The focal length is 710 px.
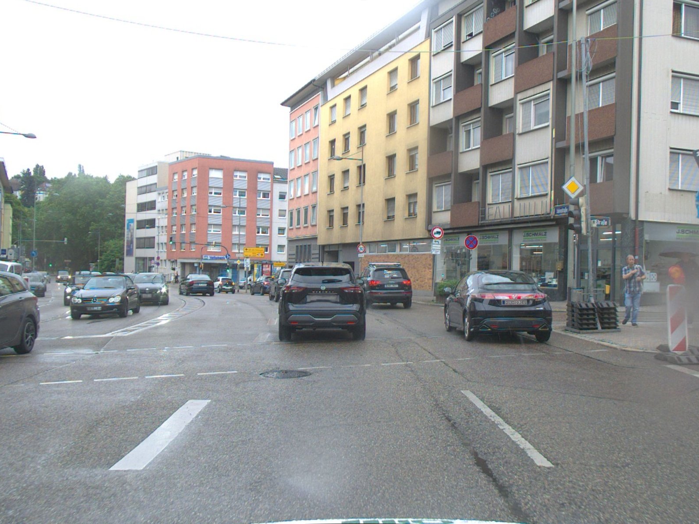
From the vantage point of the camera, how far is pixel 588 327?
16099 millimetres

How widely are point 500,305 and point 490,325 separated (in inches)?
16.8

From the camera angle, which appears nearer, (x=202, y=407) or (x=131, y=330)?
(x=202, y=407)

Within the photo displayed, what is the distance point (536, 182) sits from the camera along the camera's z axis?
32.1 meters

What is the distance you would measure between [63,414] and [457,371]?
541cm

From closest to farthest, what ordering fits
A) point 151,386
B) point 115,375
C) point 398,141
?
point 151,386, point 115,375, point 398,141

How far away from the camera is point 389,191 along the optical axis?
155ft

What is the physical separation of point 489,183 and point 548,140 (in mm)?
5365

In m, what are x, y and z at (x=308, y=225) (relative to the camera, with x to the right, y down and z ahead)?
(-3.72, -3.14, 64.55)

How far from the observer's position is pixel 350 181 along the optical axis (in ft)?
177

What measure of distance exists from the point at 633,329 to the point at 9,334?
13.1 m

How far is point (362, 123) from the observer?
51.9 metres

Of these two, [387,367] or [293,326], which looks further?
[293,326]

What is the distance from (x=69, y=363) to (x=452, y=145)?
33420 millimetres

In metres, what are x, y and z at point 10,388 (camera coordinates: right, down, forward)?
(-4.29, 1.53, 9.01)

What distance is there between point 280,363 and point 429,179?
31579 millimetres

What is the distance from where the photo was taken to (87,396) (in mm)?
8462

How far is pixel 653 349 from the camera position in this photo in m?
12.3

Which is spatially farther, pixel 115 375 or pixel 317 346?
pixel 317 346

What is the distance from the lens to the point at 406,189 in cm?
4483

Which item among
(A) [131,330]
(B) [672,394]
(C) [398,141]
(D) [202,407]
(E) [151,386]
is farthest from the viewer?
(C) [398,141]

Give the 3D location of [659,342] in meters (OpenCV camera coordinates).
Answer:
(5.99, 1.49, 13.56)

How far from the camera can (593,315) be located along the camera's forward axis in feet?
52.8
